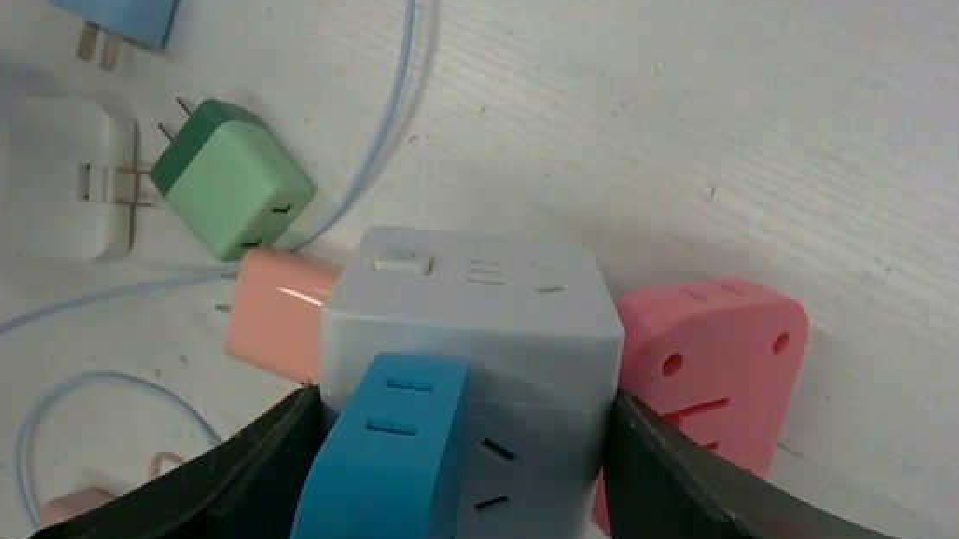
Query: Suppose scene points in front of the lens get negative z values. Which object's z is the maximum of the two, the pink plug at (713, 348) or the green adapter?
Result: the pink plug
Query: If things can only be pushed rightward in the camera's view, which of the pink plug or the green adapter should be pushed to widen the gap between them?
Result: the pink plug
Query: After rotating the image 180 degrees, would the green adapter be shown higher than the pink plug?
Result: no
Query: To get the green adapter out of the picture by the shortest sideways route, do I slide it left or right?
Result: left
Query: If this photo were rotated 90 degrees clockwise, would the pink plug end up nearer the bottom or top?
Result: bottom
